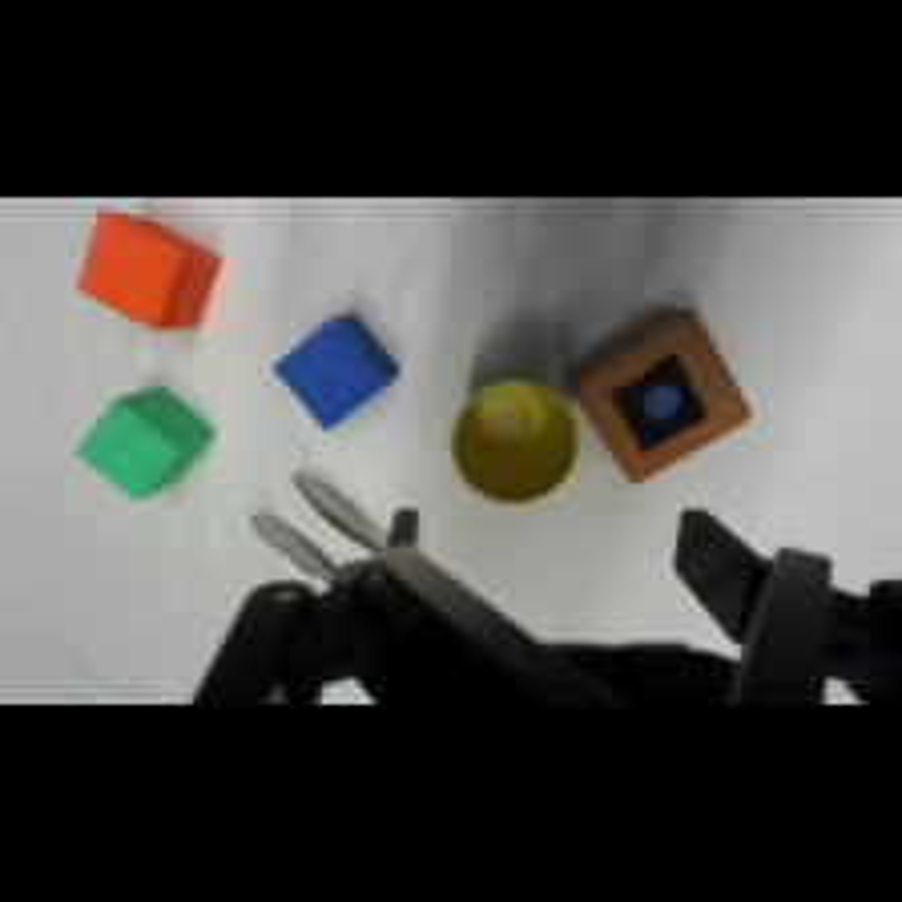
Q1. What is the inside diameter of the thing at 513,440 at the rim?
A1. 2.7 in

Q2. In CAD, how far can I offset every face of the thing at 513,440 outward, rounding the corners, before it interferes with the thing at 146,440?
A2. 7.6 in

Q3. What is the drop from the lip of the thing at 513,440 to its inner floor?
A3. 2.9 in

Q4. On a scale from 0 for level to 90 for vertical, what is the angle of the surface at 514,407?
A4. 4°

